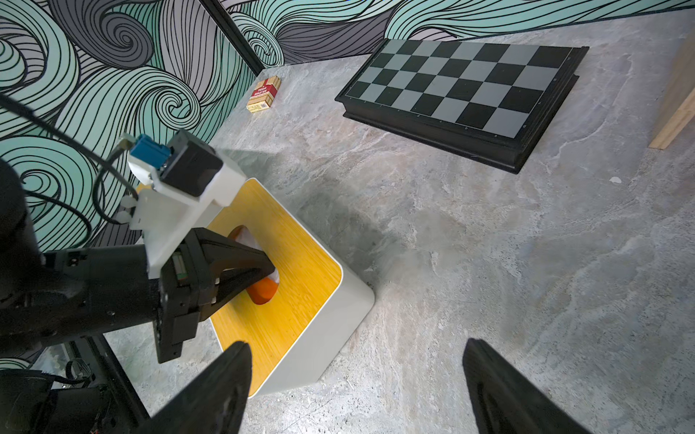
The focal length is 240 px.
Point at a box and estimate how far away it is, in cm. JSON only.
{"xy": [264, 94], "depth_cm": 60.4}
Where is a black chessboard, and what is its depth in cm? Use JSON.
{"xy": [474, 98], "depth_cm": 30.9}
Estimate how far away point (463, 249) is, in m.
0.271
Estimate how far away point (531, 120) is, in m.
0.269
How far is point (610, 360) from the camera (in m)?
0.193
